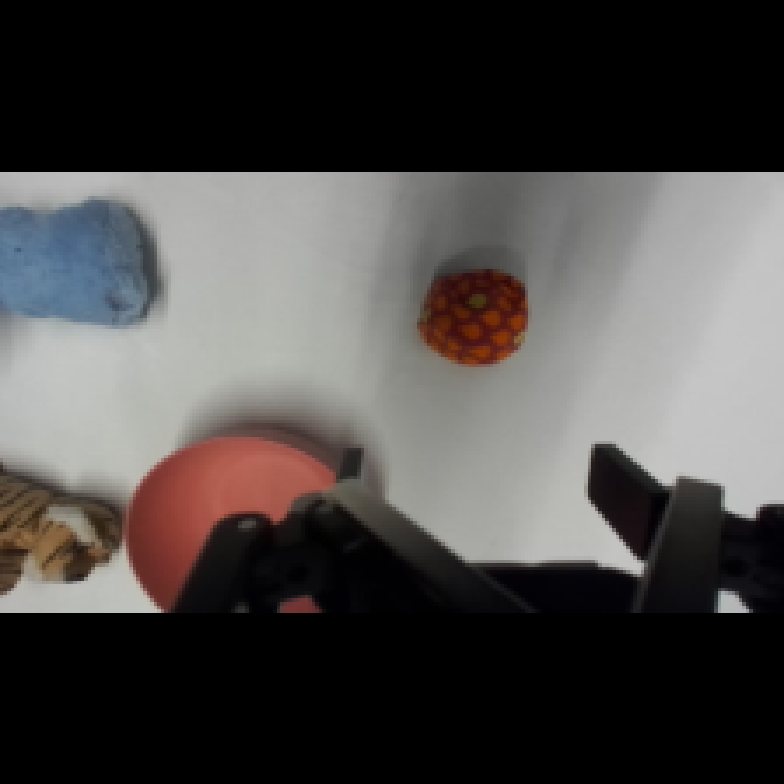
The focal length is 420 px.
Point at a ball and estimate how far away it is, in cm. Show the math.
Position in the image: (474, 316)
Edges: (421, 318), (526, 318)
Apparent span = 526 - 421 = 105 px
Actual span ~ 6.4 cm
Distance from the camera = focal length * actual span / apparent span = 420 * 6.4 / 105 = 25.6 cm
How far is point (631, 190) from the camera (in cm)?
28.2
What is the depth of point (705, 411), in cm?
32.4
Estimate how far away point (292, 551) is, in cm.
9.9
